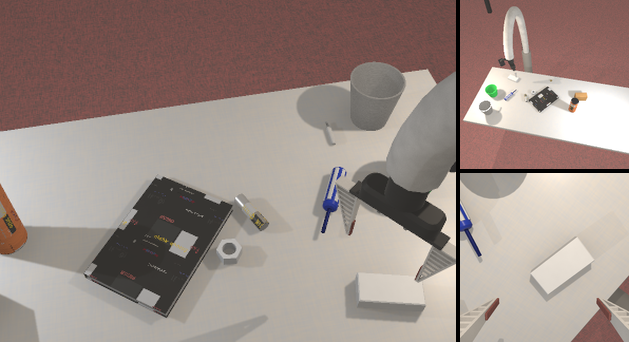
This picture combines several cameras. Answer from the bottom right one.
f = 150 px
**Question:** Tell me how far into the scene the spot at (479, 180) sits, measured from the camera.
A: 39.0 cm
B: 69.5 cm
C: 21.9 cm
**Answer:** C

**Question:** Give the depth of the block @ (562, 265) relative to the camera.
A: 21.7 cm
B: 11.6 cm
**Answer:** A

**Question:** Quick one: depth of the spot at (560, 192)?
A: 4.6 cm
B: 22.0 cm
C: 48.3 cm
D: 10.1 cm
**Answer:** B

